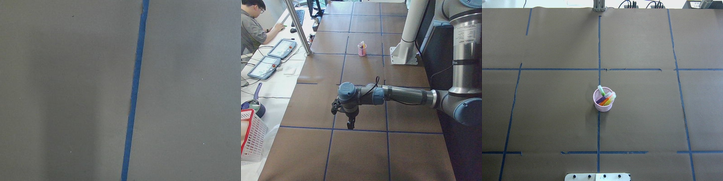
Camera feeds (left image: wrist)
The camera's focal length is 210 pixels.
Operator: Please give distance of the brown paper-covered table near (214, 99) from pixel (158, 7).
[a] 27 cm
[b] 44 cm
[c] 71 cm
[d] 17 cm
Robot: [d]
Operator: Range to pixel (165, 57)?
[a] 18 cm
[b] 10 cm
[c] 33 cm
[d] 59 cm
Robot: [c]
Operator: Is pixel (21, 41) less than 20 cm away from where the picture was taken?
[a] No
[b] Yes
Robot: [a]
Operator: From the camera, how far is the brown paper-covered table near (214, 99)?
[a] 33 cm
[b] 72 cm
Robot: [a]
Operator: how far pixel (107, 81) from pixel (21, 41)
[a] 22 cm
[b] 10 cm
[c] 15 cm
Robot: [c]
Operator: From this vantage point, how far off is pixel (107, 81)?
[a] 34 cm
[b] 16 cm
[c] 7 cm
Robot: [a]
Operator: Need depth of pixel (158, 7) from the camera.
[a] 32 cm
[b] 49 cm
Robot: [a]
